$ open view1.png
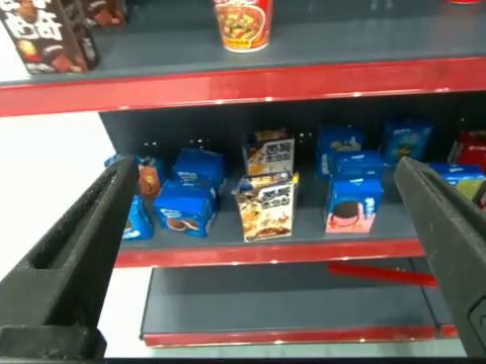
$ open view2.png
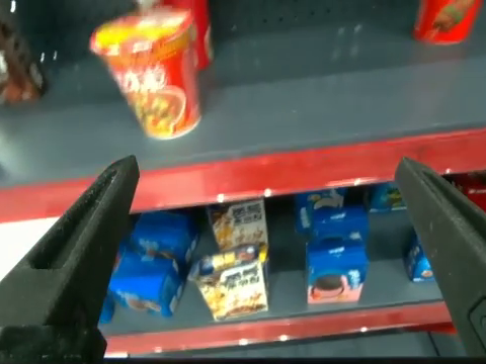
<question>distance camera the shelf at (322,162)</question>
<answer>32 cm</answer>
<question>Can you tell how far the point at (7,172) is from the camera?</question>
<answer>35 cm</answer>
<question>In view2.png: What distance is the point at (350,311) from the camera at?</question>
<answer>61 cm</answer>
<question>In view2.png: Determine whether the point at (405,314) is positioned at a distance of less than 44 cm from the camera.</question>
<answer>Nope</answer>
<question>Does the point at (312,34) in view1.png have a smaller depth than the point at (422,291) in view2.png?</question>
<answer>Yep</answer>
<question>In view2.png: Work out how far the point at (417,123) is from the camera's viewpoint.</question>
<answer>32 cm</answer>
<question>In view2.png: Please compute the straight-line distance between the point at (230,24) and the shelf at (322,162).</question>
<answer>30 cm</answer>
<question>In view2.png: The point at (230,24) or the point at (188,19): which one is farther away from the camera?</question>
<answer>The point at (230,24)</answer>
